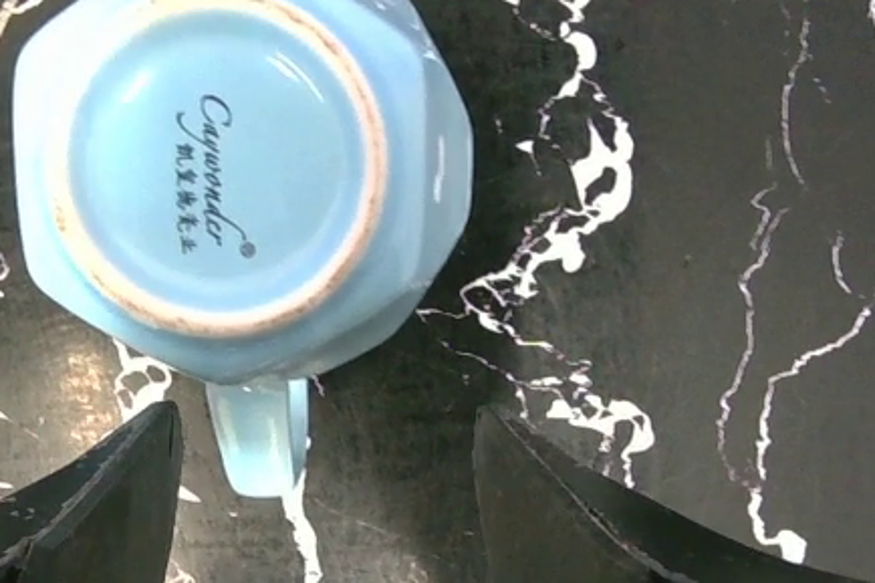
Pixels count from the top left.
Input: In image terms, is the dark printed logo at (198, 190) left of the end effector?
Output: Yes
Input: Hey, is the blue patterned mug at (242, 126) within 16 centimeters of your fingertips right now?
Output: Yes
Input: Give the depth of the dark printed logo at (198, 190) relative to the camera. (Unit: centimeters) A rough figure will do. Number only.
Output: 11
